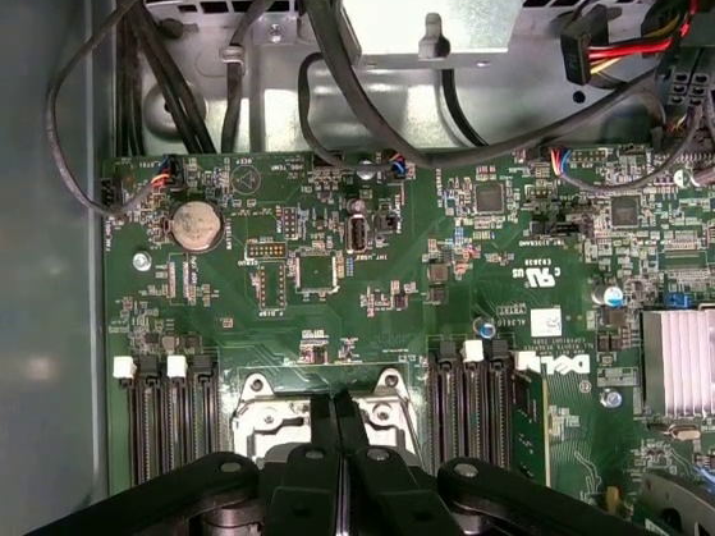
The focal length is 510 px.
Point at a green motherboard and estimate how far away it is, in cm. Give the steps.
Pixel: (303, 273)
Edges: (108, 333), (660, 333)
Size in pixels = 660 − 108 = 552 px
True size ≈ 22.7 cm
Depth = focal length × true size / size in pixels = 510 × 22.7 / 552 = 21.0 cm
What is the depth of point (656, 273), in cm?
21.3
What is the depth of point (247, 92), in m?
0.228
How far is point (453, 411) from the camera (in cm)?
20.8
